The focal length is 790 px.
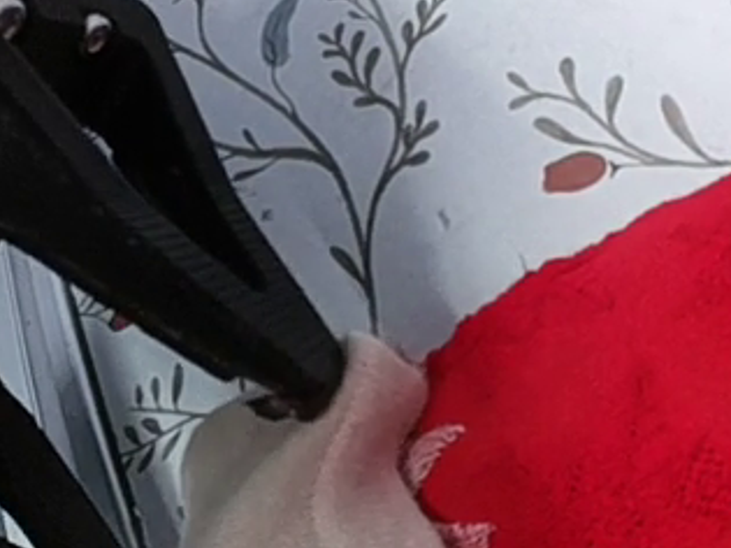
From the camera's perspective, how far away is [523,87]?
0.13m

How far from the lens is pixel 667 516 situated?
81 mm

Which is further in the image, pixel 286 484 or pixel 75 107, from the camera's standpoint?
pixel 75 107

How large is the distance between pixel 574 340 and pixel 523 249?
0.02 metres

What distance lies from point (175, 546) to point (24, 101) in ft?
0.29

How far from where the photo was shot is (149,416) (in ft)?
0.50

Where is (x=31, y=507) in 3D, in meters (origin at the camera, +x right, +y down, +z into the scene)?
(-0.058, 0.041, 0.125)

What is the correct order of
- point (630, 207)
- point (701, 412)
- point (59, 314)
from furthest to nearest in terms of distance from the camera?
point (59, 314)
point (630, 207)
point (701, 412)

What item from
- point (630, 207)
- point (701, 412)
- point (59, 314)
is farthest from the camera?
point (59, 314)

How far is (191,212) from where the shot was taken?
11.5 centimetres

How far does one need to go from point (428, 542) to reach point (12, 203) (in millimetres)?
64

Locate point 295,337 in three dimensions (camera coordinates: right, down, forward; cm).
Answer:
(-0.9, 0.8, 10.1)

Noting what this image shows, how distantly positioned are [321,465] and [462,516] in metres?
0.02

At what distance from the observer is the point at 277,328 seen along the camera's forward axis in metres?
0.10

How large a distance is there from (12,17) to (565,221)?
3.37 inches

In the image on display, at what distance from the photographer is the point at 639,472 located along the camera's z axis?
0.279 ft

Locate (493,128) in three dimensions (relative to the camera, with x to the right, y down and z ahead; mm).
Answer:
(22, -25, 131)

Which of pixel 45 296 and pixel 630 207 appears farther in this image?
pixel 45 296

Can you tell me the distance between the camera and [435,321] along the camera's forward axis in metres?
0.12

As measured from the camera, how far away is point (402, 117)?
14.5 centimetres

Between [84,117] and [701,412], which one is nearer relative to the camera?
[701,412]

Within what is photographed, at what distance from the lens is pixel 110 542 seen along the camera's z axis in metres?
0.13

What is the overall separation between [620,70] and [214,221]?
0.07 m
